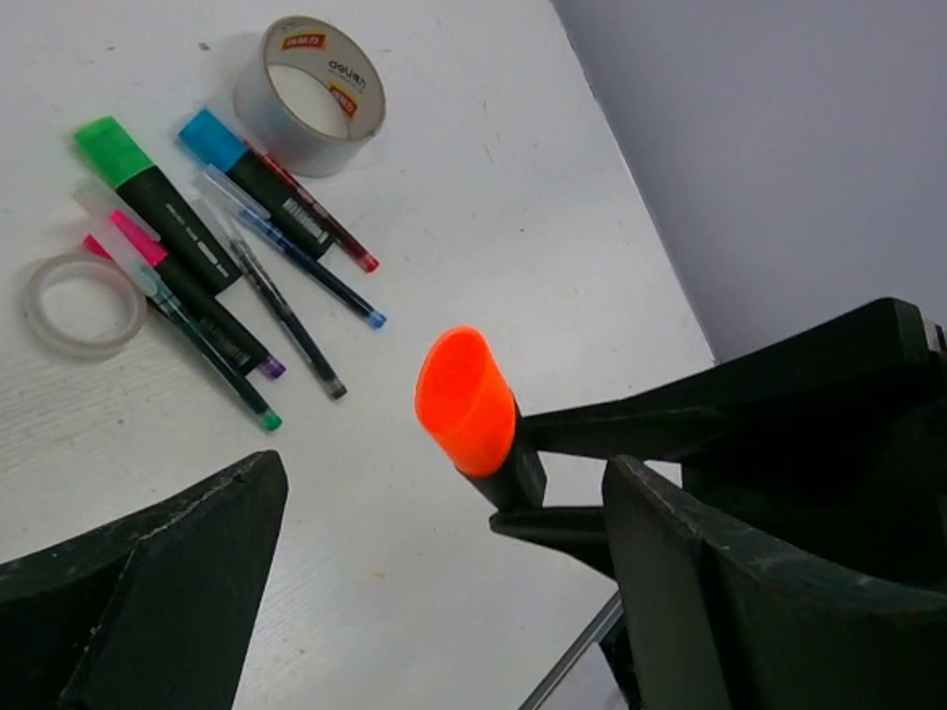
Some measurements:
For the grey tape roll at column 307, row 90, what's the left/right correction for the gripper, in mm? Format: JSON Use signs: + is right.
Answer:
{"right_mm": -103}
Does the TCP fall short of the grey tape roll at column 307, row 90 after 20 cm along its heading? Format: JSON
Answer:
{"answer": true}
